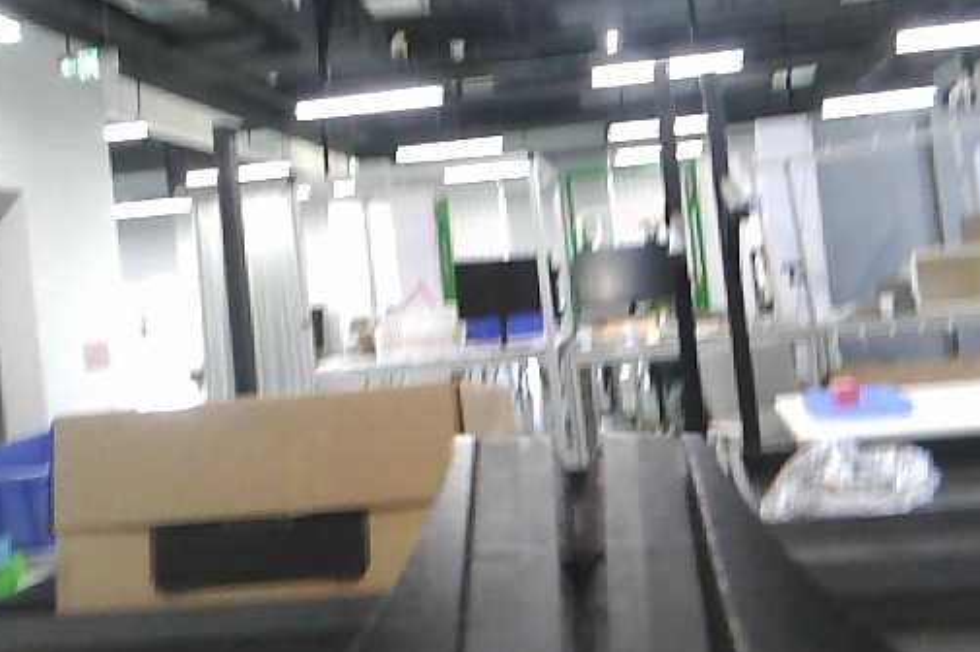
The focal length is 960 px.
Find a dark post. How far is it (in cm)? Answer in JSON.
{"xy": [224, 134], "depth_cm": 198.9}
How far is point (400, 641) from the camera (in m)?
0.080
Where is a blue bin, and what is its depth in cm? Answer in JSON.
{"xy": [0, 480], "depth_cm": 161.1}
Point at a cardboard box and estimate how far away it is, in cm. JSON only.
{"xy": [241, 499], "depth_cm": 102.4}
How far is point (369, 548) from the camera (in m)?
1.007
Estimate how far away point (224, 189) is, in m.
2.016
